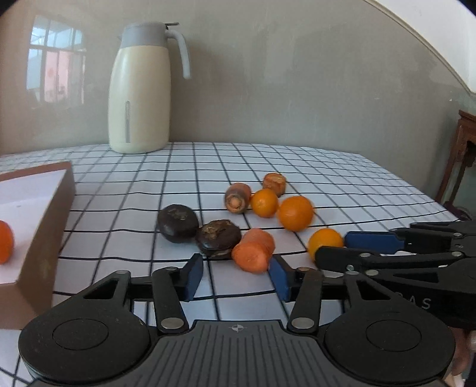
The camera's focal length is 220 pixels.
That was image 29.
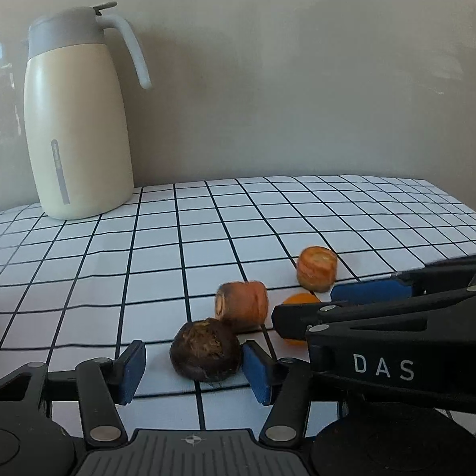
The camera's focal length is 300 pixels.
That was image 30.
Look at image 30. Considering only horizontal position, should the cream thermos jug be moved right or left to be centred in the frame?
Right.

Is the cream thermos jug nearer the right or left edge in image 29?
Left.

